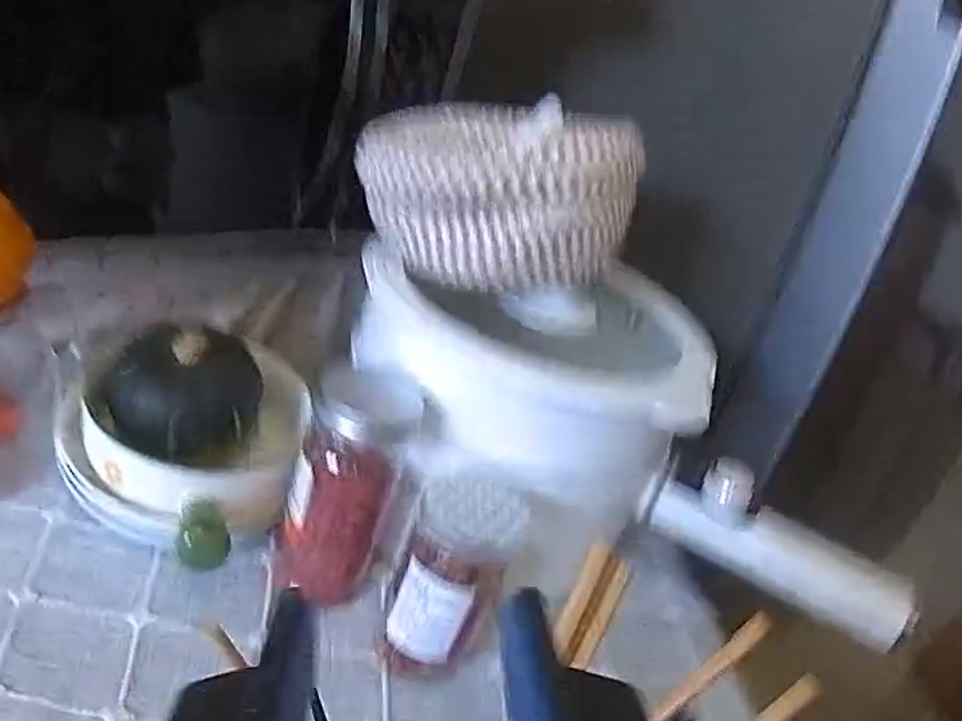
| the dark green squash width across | 10 centimeters. |
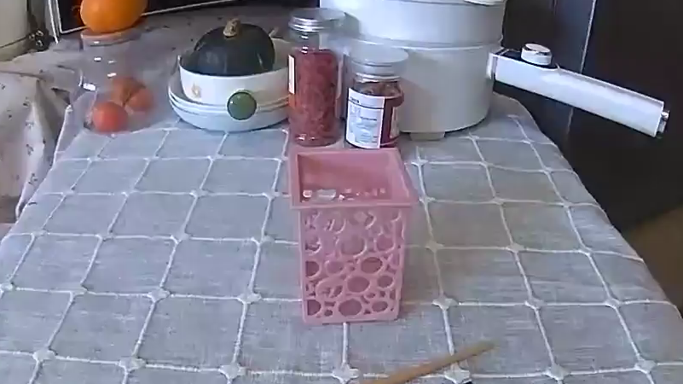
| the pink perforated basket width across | 7 centimeters. |
